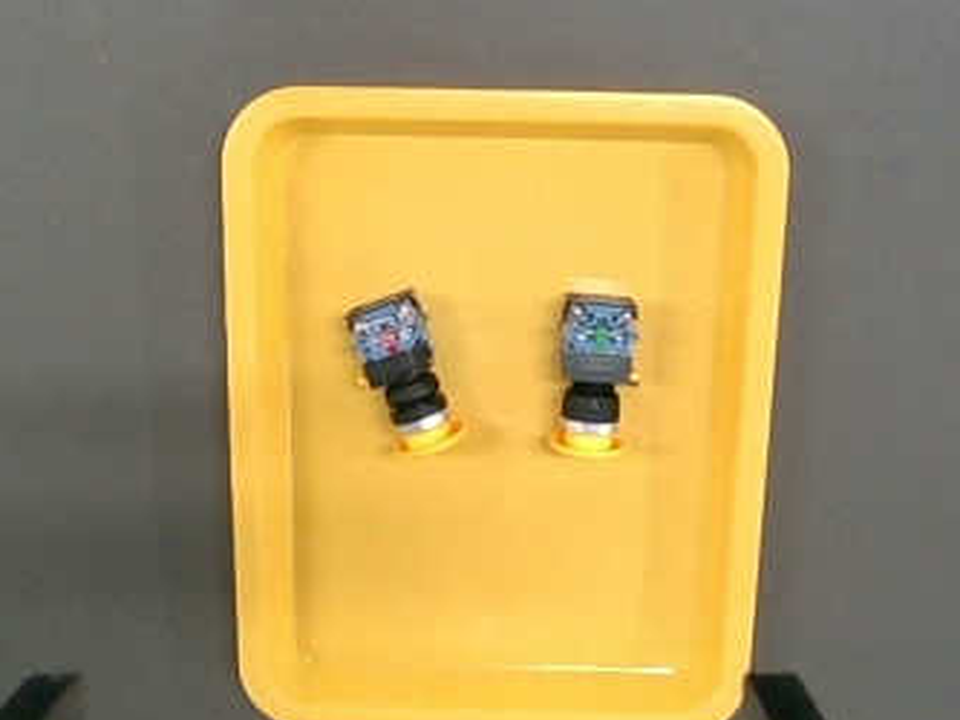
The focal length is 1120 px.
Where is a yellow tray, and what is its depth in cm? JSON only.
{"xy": [480, 588], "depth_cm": 59.4}
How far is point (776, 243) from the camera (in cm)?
52.1
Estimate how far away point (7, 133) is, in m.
0.550
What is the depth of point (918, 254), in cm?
54.9
